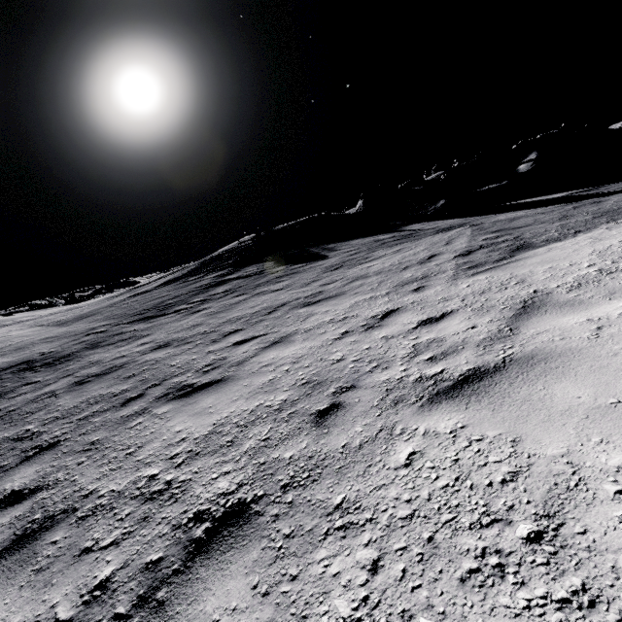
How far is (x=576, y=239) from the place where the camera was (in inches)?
242

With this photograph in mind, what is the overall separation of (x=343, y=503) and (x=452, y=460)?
31.0 inches

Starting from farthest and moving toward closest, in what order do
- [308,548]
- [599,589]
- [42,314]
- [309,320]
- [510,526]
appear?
[42,314]
[309,320]
[308,548]
[510,526]
[599,589]

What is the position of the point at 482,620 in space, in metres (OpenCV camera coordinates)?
(0.69, 1.25, 1.26)

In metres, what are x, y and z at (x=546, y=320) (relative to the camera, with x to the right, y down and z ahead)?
(2.52, 0.10, 3.32)

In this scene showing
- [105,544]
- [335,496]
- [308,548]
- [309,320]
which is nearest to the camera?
[308,548]

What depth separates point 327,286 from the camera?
986cm

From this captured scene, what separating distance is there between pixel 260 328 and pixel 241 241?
2204 cm

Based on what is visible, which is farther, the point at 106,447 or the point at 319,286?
the point at 319,286

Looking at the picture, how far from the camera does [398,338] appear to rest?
4.35m

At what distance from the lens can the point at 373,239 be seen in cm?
1669

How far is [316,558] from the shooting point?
72.6 inches

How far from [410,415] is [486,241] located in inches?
295

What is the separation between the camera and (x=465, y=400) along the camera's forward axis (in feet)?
8.30

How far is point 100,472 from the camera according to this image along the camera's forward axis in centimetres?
363

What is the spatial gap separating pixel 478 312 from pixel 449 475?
283 cm

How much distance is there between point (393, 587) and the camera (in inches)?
59.7

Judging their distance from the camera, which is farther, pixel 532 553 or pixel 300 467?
pixel 300 467

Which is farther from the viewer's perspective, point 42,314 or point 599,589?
point 42,314

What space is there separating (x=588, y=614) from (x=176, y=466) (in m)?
3.23

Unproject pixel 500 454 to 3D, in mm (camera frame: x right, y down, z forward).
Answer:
(1172, 889, 1929)

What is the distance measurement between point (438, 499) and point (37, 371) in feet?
38.0

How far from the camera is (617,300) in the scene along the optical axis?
3133mm
